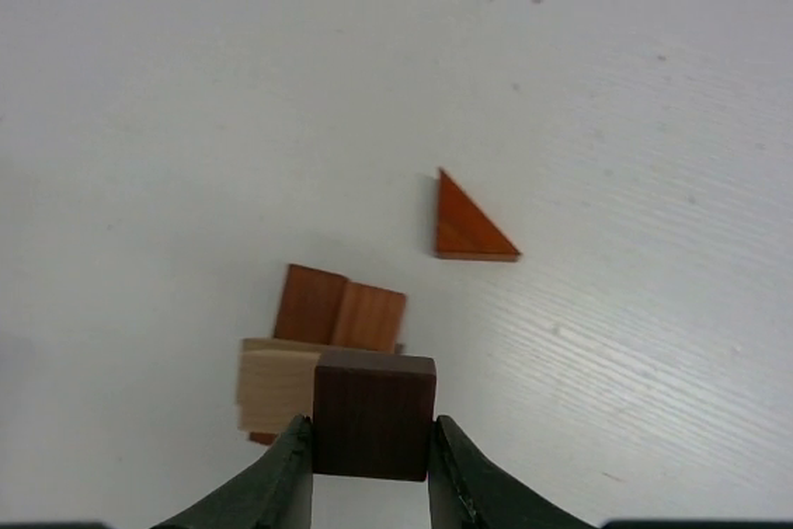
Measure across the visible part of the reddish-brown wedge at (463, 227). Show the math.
Physical size ≈ 3.0 cm
Edges: (436, 254), (482, 211)
Size in the image = √((482 − 436)² + (254 − 211)²) = 63 px
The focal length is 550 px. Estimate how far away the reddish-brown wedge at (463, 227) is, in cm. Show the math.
Distance = focal length × physical size ÷ size in the image = 550 × 3.0 ÷ 63 = 26.2 cm
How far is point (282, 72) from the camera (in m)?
0.31
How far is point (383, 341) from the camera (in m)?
0.26
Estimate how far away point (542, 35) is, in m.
0.28
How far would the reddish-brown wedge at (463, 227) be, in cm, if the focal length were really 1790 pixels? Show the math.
Distance = focal length × physical size ÷ size in the image = 1790 × 3.0 ÷ 63 = 85.2 cm
